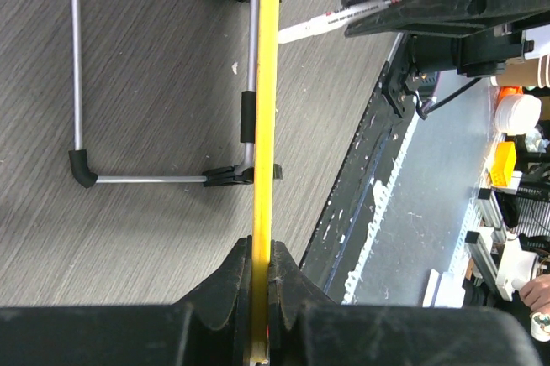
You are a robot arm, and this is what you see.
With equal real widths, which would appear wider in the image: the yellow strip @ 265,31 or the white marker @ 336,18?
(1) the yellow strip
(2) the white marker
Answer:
(1)
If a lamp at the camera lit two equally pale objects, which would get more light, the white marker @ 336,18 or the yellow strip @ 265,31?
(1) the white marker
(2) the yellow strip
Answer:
(2)
